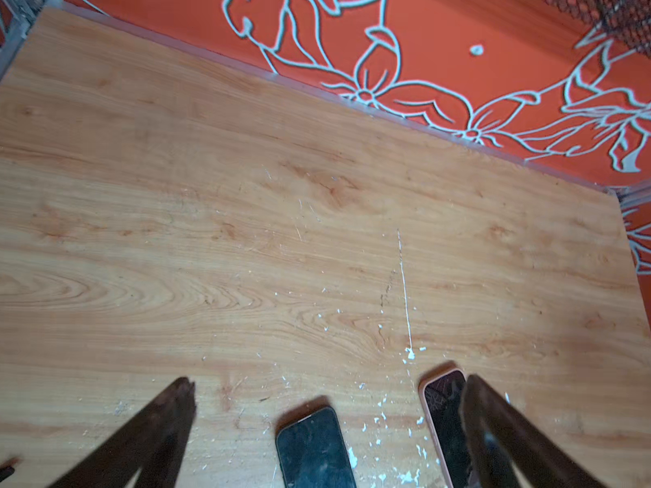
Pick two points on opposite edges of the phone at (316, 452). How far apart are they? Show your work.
Actual span ≈ 7.5 cm
Edge pixels: (280, 462), (344, 446)
Span in the image = √((344 - 280)² + (462 - 446)²) = 66 px
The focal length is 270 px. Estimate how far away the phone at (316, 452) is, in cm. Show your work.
Distance from the camera = focal length × actual span / span in the image = 270 × 7.5 / 66 = 30.7 cm
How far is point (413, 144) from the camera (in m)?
0.492
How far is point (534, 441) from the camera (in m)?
0.068
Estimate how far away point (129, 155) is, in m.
0.348
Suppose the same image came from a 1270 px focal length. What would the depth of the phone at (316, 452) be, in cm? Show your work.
Distance from the camera = focal length × actual span / span in the image = 1270 × 7.5 / 66 = 144.3 cm
